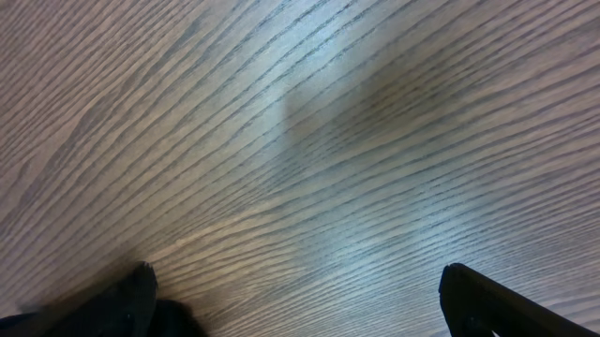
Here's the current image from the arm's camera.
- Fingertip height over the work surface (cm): 11.7
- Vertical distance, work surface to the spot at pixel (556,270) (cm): 0.0
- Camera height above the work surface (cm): 19.1
